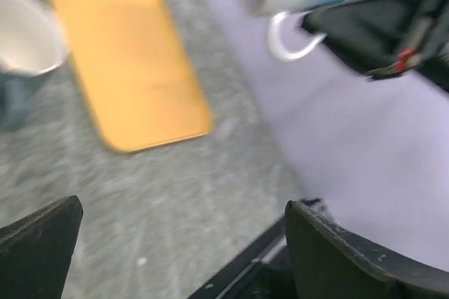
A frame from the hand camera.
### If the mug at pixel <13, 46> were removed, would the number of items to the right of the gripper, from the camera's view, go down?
No

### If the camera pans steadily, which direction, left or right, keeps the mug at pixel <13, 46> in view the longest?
Left

